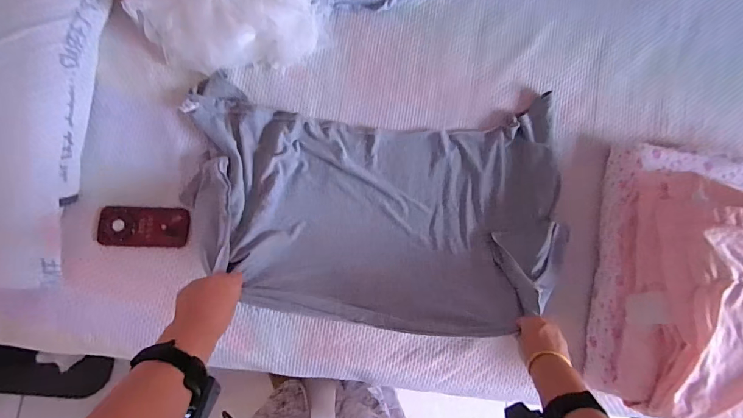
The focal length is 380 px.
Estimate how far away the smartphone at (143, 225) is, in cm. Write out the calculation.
Edge pixels: (97, 225), (189, 229)
Physical span across the line of sight ≈ 19.1 cm
Span in pixels = √((189 − 97)² + (229 − 225)²) = 92 px
Depth = focal length × physical span / span in pixels = 380 × 19.1 / 92 = 78.9 cm
